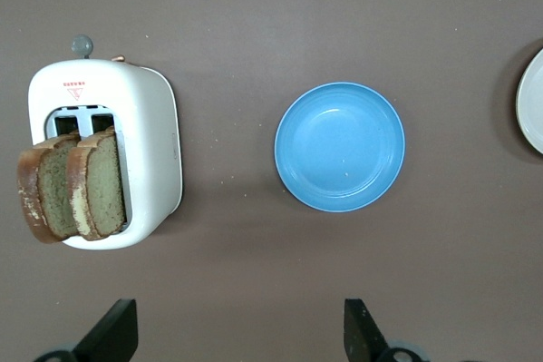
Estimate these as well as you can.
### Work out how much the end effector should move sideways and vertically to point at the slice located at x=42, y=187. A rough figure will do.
Left by 20cm, up by 3cm

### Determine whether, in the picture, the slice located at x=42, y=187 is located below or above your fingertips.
Above

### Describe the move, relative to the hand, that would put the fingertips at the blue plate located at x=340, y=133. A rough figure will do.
Right by 13cm, up by 9cm, forward by 39cm

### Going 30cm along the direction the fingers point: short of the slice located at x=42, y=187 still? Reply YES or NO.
NO

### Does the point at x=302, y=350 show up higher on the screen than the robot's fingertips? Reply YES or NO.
NO

